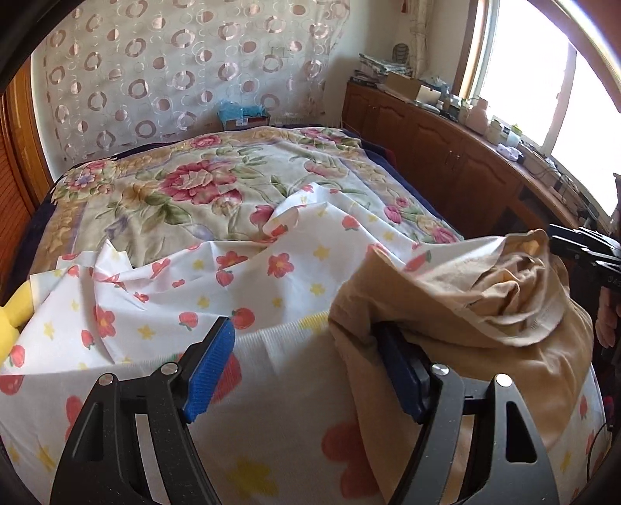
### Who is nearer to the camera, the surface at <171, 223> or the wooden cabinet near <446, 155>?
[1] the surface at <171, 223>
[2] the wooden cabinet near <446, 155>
1

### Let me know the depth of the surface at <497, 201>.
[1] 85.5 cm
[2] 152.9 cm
1

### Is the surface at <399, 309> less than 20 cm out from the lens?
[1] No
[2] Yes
2

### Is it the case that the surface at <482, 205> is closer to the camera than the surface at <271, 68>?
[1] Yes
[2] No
1

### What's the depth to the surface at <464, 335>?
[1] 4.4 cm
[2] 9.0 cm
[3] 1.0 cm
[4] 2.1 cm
2

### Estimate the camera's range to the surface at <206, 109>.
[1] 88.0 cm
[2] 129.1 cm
2

